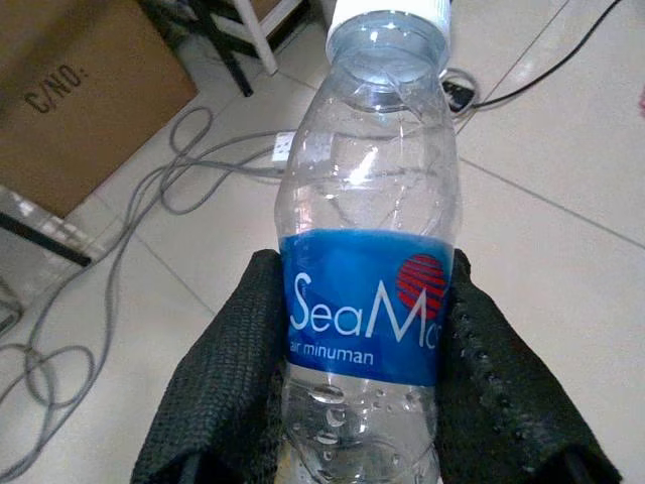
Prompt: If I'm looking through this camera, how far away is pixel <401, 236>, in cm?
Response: 7.1 centimetres

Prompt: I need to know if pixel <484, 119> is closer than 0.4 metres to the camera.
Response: No

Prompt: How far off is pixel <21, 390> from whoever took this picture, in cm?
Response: 83.1 centimetres

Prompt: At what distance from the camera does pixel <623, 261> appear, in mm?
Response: 641 millimetres

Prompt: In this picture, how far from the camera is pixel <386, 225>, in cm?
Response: 7.4 centimetres

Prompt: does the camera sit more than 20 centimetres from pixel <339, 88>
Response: No

